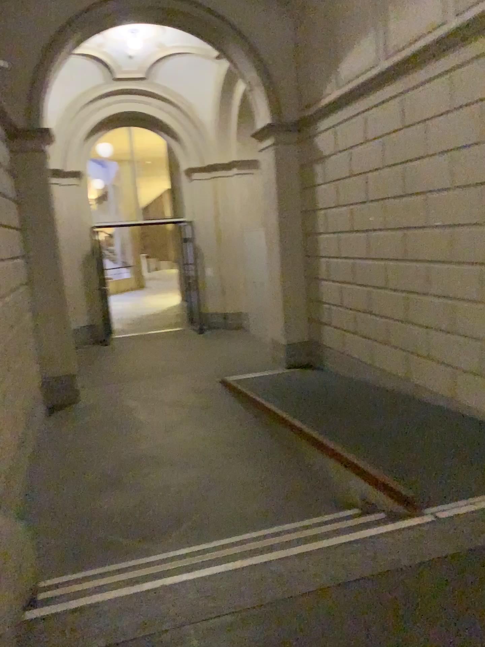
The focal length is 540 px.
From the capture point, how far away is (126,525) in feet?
11.4

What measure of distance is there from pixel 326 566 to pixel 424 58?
151 inches

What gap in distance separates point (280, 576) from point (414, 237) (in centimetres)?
329

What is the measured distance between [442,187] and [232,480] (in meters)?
2.79

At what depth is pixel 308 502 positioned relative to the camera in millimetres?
3549

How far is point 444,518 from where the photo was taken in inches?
101

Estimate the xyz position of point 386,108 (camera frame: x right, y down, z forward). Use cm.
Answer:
(130, -186, 480)

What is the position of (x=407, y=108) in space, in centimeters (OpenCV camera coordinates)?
(139, -175, 451)

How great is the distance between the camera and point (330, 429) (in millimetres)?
4109

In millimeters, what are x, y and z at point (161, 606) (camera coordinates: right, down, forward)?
(-313, 1137, 2102)

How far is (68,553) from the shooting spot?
3211mm

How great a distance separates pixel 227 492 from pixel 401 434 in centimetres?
132

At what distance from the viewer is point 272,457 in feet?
14.3

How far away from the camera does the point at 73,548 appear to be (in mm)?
3260

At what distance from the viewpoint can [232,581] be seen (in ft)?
7.24

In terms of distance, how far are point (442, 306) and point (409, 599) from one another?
9.29 feet

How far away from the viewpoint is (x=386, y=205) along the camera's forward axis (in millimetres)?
4980

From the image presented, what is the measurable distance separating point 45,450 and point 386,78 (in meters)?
4.50
